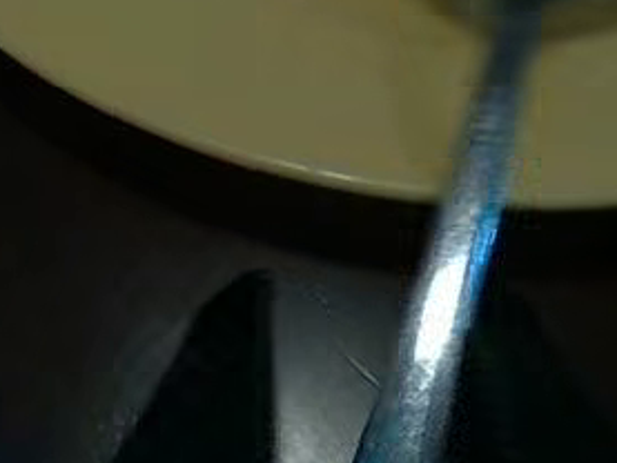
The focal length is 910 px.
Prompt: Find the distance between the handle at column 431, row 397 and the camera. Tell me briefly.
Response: Estimated at 8.6 cm.

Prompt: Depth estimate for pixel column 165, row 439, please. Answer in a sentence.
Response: Its depth is about 7.6 cm.

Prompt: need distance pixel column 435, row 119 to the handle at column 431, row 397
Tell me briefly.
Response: Estimated: 3.6 cm.

